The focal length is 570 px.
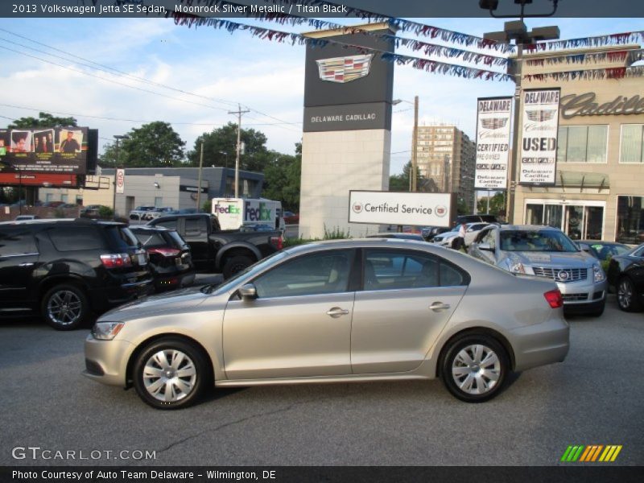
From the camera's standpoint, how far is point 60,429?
15.3 feet

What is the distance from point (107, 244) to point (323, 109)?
18.1 meters

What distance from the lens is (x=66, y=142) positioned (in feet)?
142

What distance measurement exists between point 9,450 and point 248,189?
69068 millimetres

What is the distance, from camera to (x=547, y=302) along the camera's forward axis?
17.7ft

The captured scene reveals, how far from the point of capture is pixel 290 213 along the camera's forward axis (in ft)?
203

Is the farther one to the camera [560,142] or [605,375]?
[560,142]

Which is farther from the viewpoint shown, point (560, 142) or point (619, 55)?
point (560, 142)

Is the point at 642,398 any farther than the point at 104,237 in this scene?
No

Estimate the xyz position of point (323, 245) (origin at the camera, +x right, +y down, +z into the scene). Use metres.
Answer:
(0.01, 0.04, 5.53)

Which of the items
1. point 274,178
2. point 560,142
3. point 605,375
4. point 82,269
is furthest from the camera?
point 274,178

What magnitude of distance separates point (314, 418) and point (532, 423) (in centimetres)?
186

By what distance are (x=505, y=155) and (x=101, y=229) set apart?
1248 cm

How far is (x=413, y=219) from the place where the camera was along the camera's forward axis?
19531mm

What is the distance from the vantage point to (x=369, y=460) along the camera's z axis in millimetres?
4082

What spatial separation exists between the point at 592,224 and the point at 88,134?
35324 mm

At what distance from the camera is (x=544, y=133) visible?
17.3m

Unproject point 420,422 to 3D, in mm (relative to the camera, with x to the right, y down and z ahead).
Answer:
(841, 1542, 4828)

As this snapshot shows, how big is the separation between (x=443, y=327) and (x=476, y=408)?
0.79 metres

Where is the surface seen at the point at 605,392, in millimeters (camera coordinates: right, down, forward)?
(2822, 1501, 5629)

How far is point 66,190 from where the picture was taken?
213 feet

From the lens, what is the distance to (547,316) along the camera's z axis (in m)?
5.37

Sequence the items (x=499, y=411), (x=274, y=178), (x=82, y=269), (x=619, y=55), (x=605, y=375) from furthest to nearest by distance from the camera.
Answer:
(x=274, y=178)
(x=619, y=55)
(x=82, y=269)
(x=605, y=375)
(x=499, y=411)
